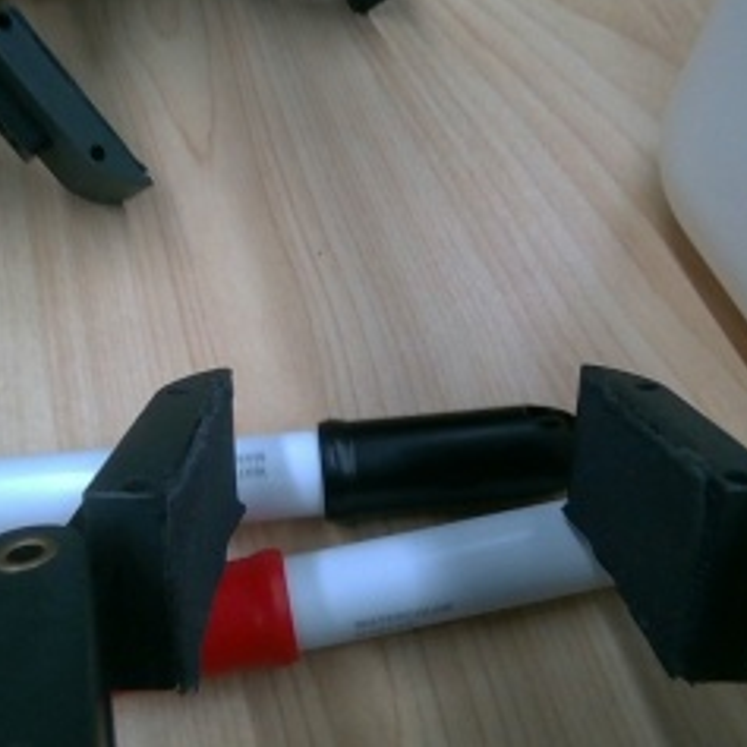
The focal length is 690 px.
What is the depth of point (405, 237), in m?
0.154
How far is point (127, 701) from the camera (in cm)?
10.4
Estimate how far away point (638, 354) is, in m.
0.140
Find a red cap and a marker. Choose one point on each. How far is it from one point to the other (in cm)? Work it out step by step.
Red cap: at (250, 628), depth ~ 10.3 cm
Marker: at (474, 458), depth ~ 11.6 cm
Difference across the image ~ 4.3 cm
Depth difference = 11.6 - 10.3 = 1.3 cm
Straight-line distance = sqrt(difference across the image**2 + depth difference**2) = sqrt(4.3**2 + 1.3**2) = 4.5 cm
